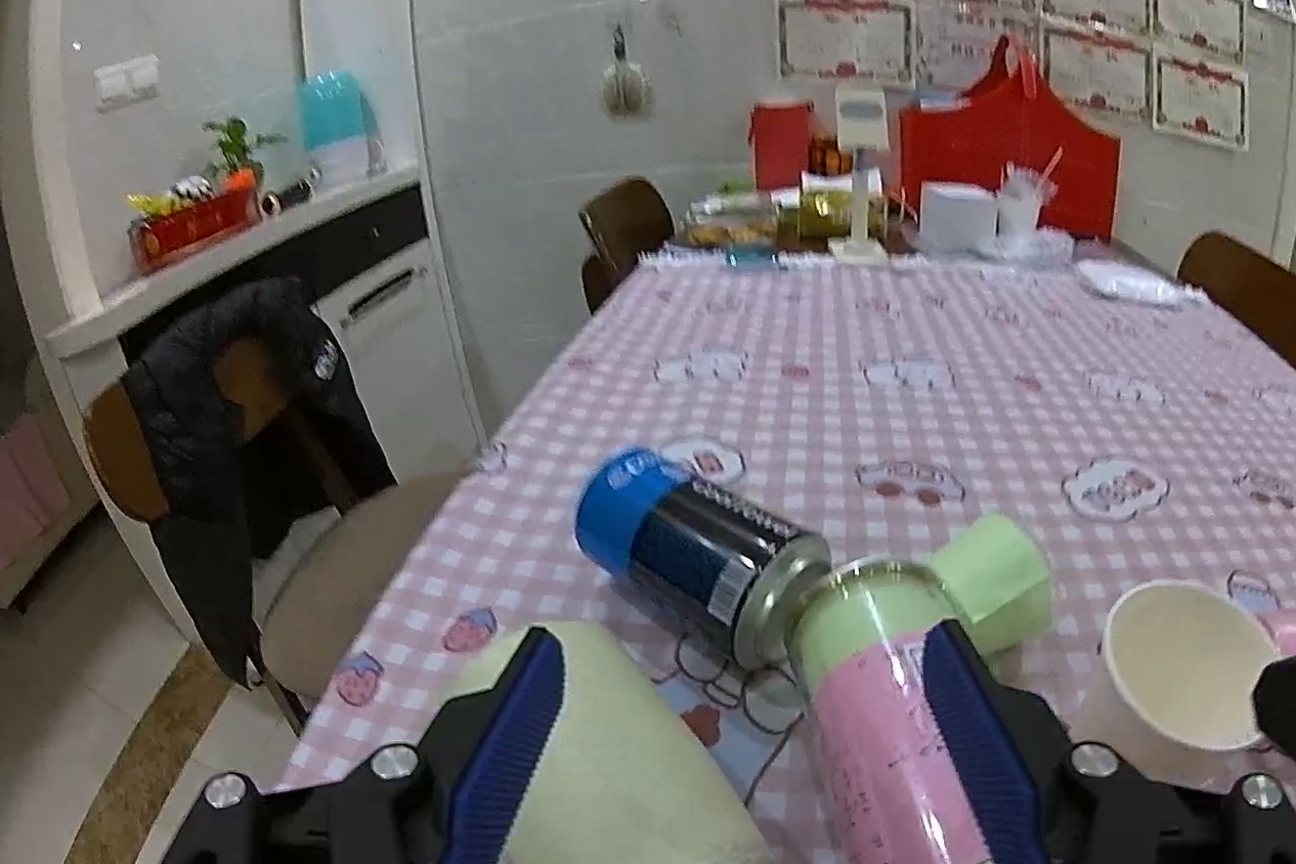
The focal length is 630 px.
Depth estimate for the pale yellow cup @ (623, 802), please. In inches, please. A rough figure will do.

around 6 in

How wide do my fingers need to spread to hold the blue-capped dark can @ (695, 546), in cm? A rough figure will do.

around 5 cm

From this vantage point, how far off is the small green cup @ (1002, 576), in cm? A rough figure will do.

around 25 cm

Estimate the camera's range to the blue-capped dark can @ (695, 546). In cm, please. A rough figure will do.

around 26 cm

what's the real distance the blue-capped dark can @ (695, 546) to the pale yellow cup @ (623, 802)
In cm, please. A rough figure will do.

around 12 cm

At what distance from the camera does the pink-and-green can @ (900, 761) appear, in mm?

around 170 mm

